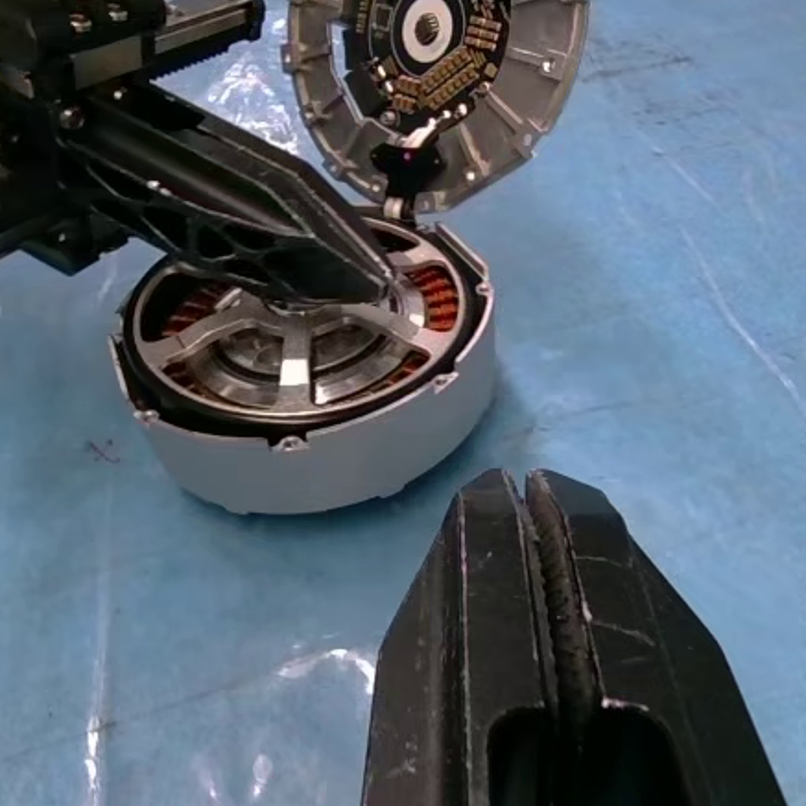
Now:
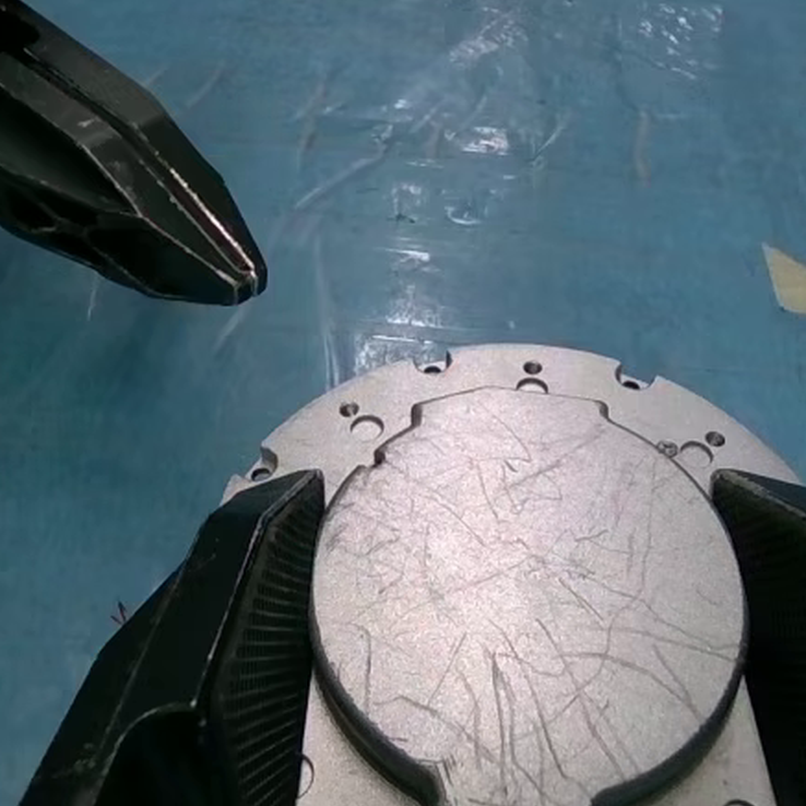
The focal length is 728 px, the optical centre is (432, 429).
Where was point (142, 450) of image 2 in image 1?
[69, 367]
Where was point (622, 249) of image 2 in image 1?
hidden
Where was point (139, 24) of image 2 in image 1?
out of view
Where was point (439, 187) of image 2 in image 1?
hidden
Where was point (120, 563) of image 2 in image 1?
[77, 422]
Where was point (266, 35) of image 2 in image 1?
hidden
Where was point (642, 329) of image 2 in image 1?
hidden
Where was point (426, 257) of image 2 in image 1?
hidden
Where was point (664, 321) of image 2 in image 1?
hidden
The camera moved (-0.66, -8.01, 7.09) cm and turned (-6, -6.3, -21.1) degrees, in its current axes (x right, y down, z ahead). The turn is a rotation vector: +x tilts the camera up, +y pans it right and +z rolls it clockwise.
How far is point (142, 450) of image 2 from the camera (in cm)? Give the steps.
In image 1: (69, 367)
Lens distortion: small
Corrected for the turn = (69, 367) rotated by (6, 6.3, 21.1) degrees = (214, 185)
Shift in y = 185 - 450 = -265 px
Pixels from centre = 185 - 429 = -244 px
Depth = (focal length · move down - pixels from centre · move ahead) / shift = (728 · (-8.01) - (-244) · 7.09) / (-265) = (-5831.28 - (-1729.96)) / (-265) = -4101.32 / (-265) = 15.5 cm
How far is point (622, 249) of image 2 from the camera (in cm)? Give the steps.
In image 1: hidden, so can't triangulate
Estimated depth ≈ 20.5 cm
